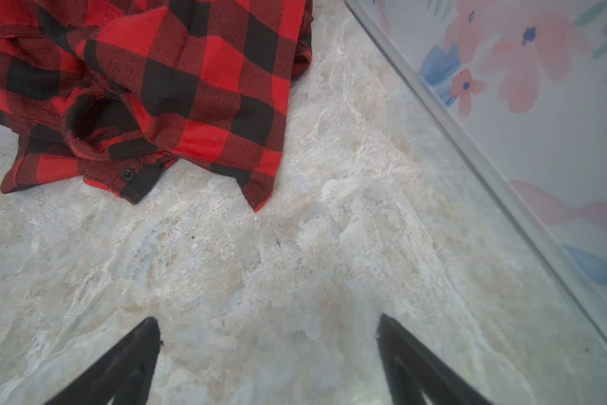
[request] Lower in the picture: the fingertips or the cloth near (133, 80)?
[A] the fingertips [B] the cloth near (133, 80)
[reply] [A] the fingertips
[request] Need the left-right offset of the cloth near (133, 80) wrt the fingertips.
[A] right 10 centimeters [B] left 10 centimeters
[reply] [B] left 10 centimeters
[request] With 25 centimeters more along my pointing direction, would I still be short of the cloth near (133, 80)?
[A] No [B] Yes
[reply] [A] No
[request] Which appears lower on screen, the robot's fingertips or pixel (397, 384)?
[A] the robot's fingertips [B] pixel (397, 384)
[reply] [B] pixel (397, 384)
